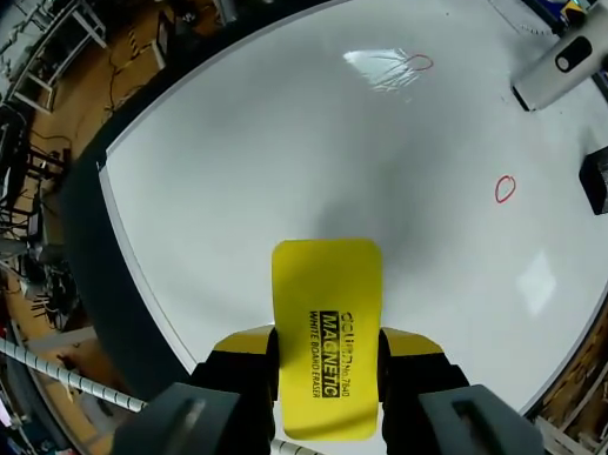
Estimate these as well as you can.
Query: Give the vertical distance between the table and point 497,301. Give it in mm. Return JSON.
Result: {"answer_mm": 0}
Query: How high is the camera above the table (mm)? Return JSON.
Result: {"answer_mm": 196}
